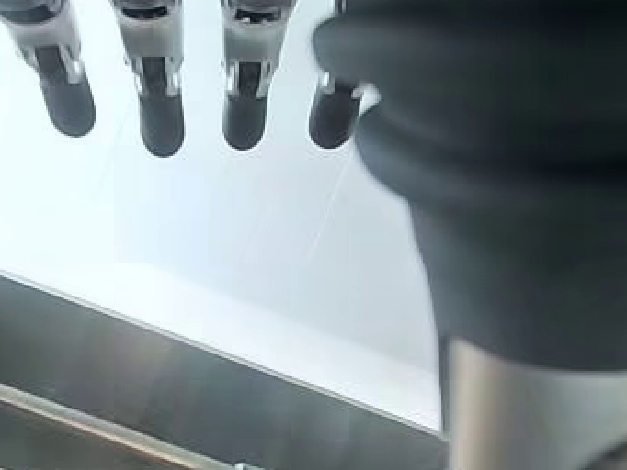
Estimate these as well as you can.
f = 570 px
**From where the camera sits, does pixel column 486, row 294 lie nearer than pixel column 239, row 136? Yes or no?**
Yes.

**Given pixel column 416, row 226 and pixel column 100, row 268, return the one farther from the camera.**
Pixel column 100, row 268.

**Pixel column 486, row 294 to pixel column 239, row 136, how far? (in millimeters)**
126 millimetres.

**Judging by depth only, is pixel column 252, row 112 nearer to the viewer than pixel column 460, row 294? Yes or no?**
No.

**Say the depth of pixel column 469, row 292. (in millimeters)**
64 millimetres.

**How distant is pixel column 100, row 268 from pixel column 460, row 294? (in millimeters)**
556 millimetres.

